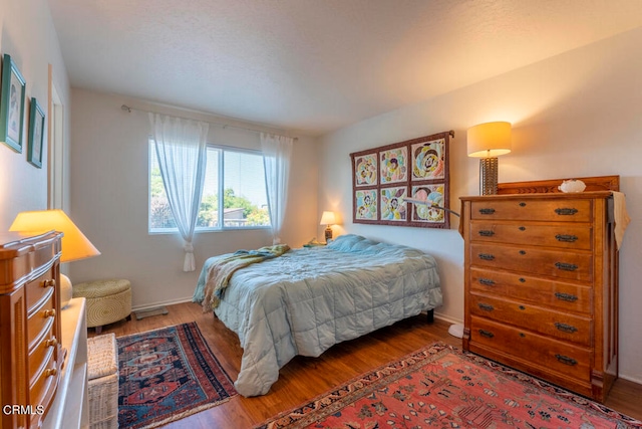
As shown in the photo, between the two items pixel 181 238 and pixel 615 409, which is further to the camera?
pixel 181 238

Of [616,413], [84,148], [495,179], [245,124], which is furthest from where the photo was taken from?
[245,124]

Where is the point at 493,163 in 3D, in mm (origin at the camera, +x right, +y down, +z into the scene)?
(1503, -447, 2512)

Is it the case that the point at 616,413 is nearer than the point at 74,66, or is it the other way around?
the point at 616,413

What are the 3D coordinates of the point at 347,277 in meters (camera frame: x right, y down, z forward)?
(0.23, 0.54, 2.44)

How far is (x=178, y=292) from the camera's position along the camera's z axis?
12.1ft

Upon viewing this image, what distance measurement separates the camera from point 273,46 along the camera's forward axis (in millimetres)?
2266

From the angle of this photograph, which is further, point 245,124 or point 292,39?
point 245,124

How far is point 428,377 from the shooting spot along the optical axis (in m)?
2.07

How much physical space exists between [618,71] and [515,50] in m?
0.71

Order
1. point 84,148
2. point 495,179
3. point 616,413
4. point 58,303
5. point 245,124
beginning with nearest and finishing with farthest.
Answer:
point 58,303 → point 616,413 → point 495,179 → point 84,148 → point 245,124

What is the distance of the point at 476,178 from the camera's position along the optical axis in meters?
2.93

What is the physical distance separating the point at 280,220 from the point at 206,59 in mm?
2480

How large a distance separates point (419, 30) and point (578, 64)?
1.37 meters

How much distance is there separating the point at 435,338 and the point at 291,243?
2643 mm

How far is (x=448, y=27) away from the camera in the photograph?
6.67 ft

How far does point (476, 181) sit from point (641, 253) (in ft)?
4.19

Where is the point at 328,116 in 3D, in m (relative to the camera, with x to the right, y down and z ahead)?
(0.10, -1.35, 3.95)

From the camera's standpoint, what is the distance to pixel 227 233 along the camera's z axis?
4.08 meters

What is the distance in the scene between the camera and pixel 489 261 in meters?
2.32

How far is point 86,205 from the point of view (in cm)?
314

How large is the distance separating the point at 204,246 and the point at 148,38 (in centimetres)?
248

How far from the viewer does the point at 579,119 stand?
2303mm
